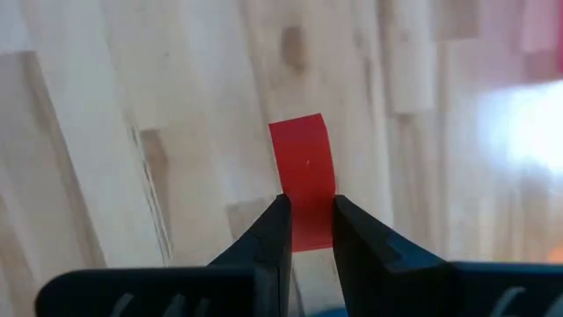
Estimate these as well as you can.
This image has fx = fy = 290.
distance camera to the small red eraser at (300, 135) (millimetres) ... 92
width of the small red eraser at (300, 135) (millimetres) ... 18
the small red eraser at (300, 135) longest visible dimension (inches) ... 1.8
